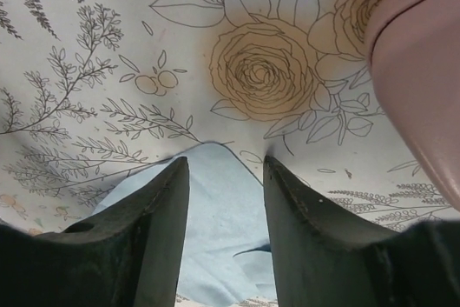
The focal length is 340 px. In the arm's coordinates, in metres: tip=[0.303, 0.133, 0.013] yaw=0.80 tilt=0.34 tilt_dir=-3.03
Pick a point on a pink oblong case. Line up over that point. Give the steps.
Pink oblong case: pixel (442, 91)
Spot straight below the gripper: (228, 156)
Gap right in the picture ≈ 0.062 m
Gap up in the picture ≈ 0.063 m
Picture right, in the arm's axes = (cos(yaw), sin(yaw)) = (cos(0.80), sin(0.80)) = (0.697, 0.717)
Picture up, in the arm's axes = (-sin(yaw), cos(yaw)) = (-0.717, 0.697)
Move = gap right × picture right + gap up × picture up = 0.062 × (0.697, 0.717) + 0.063 × (-0.717, 0.697) = (-0.002, 0.088) m
New position = tip + move = (0.303, 0.133) + (-0.002, 0.088) = (0.301, 0.221) m
Length of the move = √((-0.002)² + 0.088²) = 0.088 m
Already lined up (within 0.02 m)? 0.088 ≥ 0.02, so no
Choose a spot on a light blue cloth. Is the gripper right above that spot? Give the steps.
Light blue cloth: pixel (220, 214)
Spot straight below the gripper: (228, 156)
Gap right in the picture ≈ -0.005 m
Gap up in the picture ≈ -0.045 m
Picture right, in the arm's axes = (cos(yaw), sin(yaw)) = (cos(0.80), sin(0.80)) = (0.697, 0.717)
Picture up, in the arm's axes = (-sin(yaw), cos(yaw)) = (-0.717, 0.697)
Move = gap right × picture right + gap up × picture up = -0.005 × (0.697, 0.717) + (-0.045) × (-0.717, 0.697) = (0.029, -0.035) m
New position = tip + move = (0.303, 0.133) + (0.029, -0.035) = (0.332, 0.098) m
Length of the move = √(0.029² + (-0.035)²) = 0.045 m
Lined up (within 0.02 m)? 0.045 ≥ 0.02, so no
